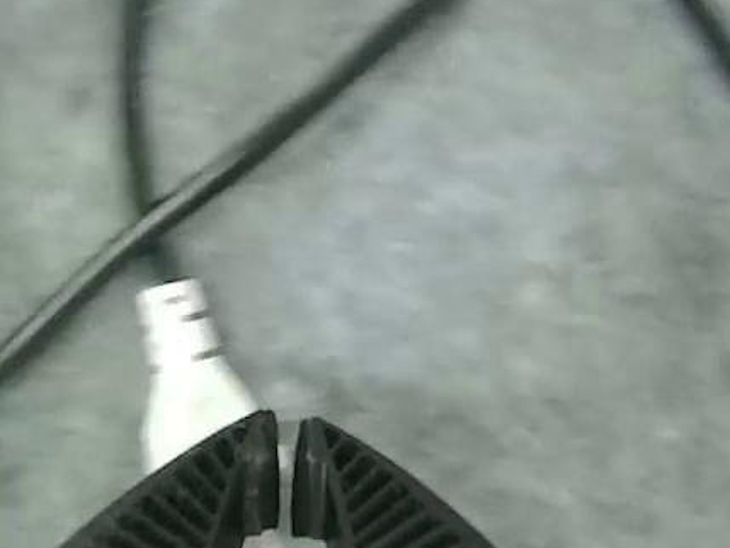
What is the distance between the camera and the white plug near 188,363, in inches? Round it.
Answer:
I'd say 6 in.
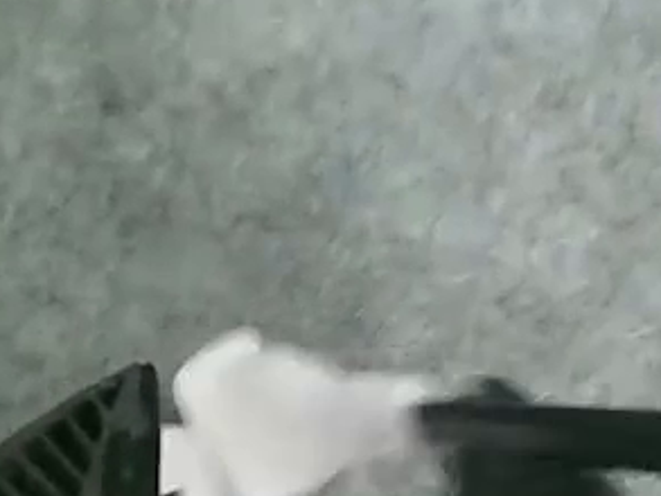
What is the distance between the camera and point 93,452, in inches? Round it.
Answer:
I'd say 4 in.
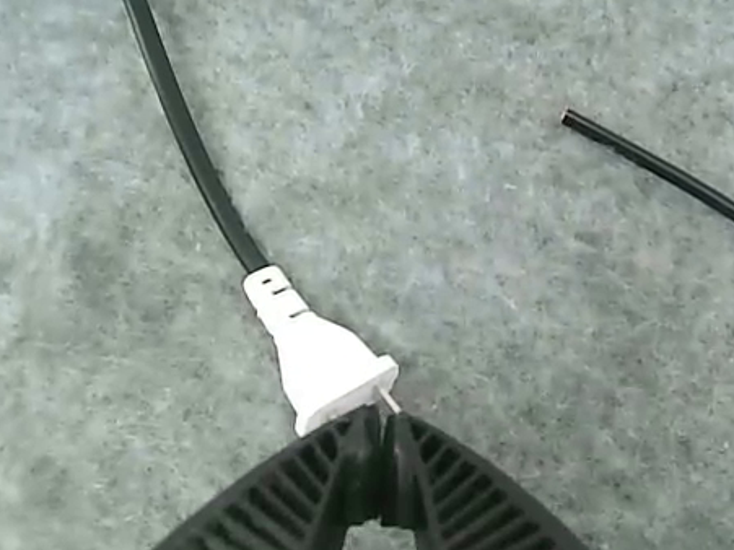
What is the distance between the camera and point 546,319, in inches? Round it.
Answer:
I'd say 7 in.
